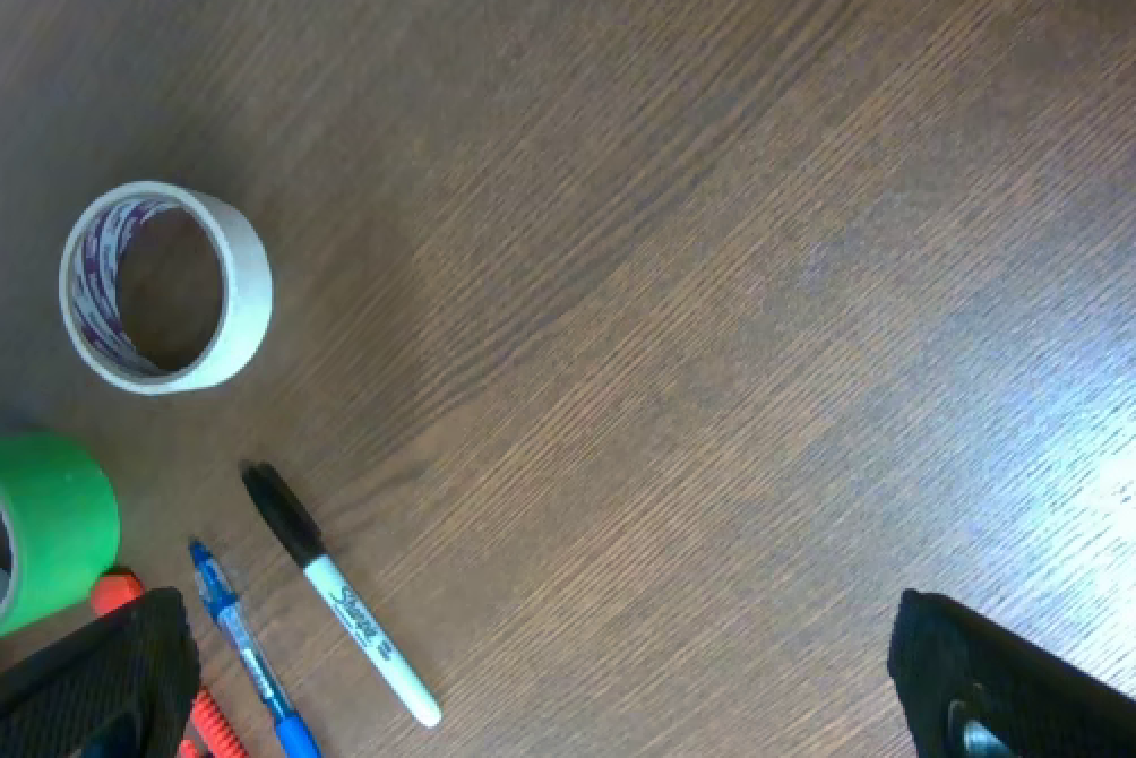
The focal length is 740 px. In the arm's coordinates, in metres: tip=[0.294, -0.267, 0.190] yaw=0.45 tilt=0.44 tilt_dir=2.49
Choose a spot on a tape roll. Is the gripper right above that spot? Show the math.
Tape roll: at (107, 227)
Where the gripper would land: (660, 427)
Error right in the picture: about -0.244 m
Error up in the picture: about 0.083 m
Picture right, in the arm's axes = (cos(yaw), sin(yaw)) = (cos(0.45), sin(0.45)) = (0.900, 0.435)
Picture up, in the arm's axes = (-sin(yaw), cos(yaw)) = (-0.435, 0.900)
Move = error right * picture right + error up * picture up = -0.244 * (0.900, 0.435) + 0.083 * (-0.435, 0.900) = (-0.256, -0.031) m
New position = tip + move = (0.294, -0.267) + (-0.256, -0.031) = (0.038, -0.298) m
Length of the move = sqrt((-0.256)^2 + (-0.031)^2) = 0.258 m
Lined up (within 0.02 m)? 0.258 >= 0.02, so no
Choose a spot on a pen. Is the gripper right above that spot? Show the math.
Pen: at (288, 519)
Where the gripper would land: (660, 427)
Error right in the picture: about -0.162 m
Error up in the picture: about -0.045 m
Picture right, in the arm's axes = (cos(yaw), sin(yaw)) = (cos(0.45), sin(0.45)) = (0.900, 0.435)
Picture up, in the arm's axes = (-sin(yaw), cos(yaw)) = (-0.435, 0.900)
Move = error right * picture right + error up * picture up = -0.162 * (0.900, 0.435) + (-0.045) * (-0.435, 0.900) = (-0.126, -0.111) m
New position = tip + move = (0.294, -0.267) + (-0.126, -0.111) = (0.168, -0.378) m
Length of the move = sqrt((-0.126)^2 + (-0.111)^2) = 0.168 m
Lined up (within 0.02 m)? 0.168 >= 0.02, so no
